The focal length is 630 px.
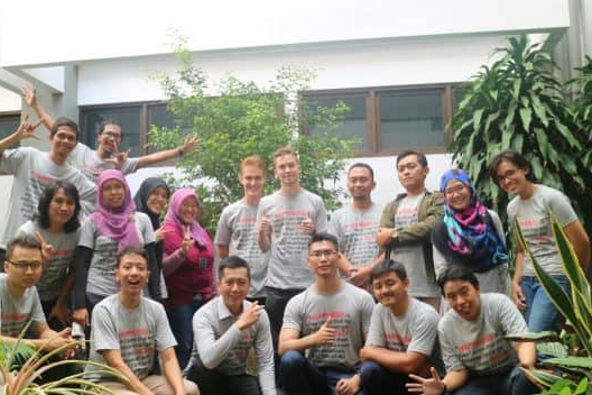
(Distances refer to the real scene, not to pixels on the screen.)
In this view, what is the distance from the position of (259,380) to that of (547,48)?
4.81 m

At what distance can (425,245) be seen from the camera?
3.77 m

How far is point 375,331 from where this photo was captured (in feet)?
10.7

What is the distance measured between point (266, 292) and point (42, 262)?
1361 millimetres

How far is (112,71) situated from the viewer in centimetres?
794

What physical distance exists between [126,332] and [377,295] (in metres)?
1.31

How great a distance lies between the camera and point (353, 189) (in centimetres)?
402

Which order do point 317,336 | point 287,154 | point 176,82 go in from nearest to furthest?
point 317,336 < point 287,154 < point 176,82

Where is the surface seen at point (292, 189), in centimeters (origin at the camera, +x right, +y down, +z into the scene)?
(-3, -5, 404)

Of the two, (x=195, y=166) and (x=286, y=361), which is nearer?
(x=286, y=361)

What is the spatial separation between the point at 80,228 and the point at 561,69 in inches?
199

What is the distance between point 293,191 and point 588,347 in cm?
221

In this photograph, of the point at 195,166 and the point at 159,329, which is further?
the point at 195,166

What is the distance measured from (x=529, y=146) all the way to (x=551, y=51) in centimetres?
165

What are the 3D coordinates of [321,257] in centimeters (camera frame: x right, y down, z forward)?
(14, 33, 341)

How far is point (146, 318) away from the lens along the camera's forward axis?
10.8ft

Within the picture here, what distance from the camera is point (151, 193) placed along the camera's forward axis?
4212mm

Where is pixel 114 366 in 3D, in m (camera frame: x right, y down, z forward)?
(-0.90, 0.84, 3.10)

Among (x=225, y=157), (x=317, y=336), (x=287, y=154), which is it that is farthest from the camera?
(x=225, y=157)

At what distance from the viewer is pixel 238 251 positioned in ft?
13.5

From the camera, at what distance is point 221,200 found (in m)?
6.21

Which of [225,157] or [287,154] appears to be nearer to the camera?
[287,154]

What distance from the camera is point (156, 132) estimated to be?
6527 millimetres
